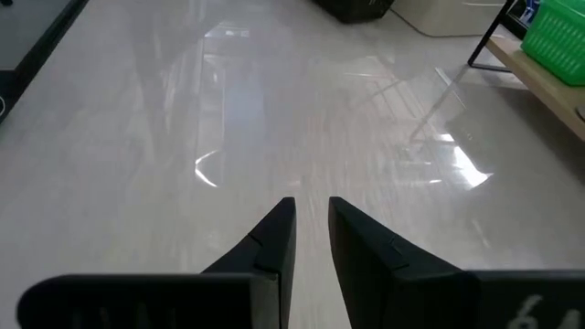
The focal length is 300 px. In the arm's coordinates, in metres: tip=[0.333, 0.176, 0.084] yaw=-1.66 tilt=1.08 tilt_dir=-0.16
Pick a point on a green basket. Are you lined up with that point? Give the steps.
Green basket: pixel (553, 44)
Spot straight below the gripper: (285, 300)
Offset right in the picture ~ 0.324 m
Offset up in the picture ~ 0.305 m
Picture right, in the arm's axes = (cos(yaw), sin(yaw)) = (cos(-1.66), sin(-1.66)) = (-0.089, -0.996)
Picture up, in the arm's axes = (-sin(yaw), cos(yaw)) = (0.996, -0.089)
Move = offset right * picture right + offset up * picture up = 0.324 * (-0.089, -0.996) + 0.305 * (0.996, -0.089) = (0.275, -0.350) m
Goal = tip + move = (0.333, 0.176) + (0.275, -0.350) = (0.608, -0.174) m
Distance to move = sqrt(0.275**2 + (-0.350)**2) = 0.445 m
Lined up (within 0.02 m)? 0.445 >= 0.02, so no
